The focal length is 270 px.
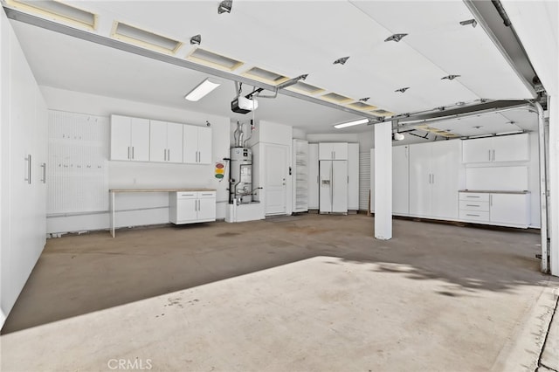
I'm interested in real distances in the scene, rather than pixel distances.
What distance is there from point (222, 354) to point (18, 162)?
8.27 feet

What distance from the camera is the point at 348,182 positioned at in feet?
32.2

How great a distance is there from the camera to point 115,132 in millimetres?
5832

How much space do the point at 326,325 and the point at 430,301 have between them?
3.80 ft

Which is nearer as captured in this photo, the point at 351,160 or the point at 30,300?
the point at 30,300

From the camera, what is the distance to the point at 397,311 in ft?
7.91

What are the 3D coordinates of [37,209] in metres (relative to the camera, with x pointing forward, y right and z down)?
(3.67, -3.26, 0.31)

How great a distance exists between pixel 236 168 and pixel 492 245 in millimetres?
6202

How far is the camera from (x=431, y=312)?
239 cm

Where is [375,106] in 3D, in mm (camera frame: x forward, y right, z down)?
(4711, 1659, -1386)

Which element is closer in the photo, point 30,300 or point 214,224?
point 30,300

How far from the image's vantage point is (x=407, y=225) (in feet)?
23.7

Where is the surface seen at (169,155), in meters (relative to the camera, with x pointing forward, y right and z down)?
(6.53, -2.64, -0.72)

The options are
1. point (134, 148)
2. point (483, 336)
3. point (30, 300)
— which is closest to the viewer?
point (483, 336)

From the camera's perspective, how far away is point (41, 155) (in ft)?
12.6

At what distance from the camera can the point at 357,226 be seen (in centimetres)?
699

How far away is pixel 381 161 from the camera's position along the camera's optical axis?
5551 mm

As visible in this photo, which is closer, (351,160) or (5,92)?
(5,92)

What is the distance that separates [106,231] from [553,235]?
25.7 feet

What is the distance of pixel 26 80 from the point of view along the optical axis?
2.88m

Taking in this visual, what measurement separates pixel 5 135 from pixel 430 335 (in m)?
3.60

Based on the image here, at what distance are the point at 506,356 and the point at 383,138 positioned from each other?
439cm

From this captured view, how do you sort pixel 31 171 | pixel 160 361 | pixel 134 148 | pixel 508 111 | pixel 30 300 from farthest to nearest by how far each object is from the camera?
1. pixel 134 148
2. pixel 508 111
3. pixel 31 171
4. pixel 30 300
5. pixel 160 361
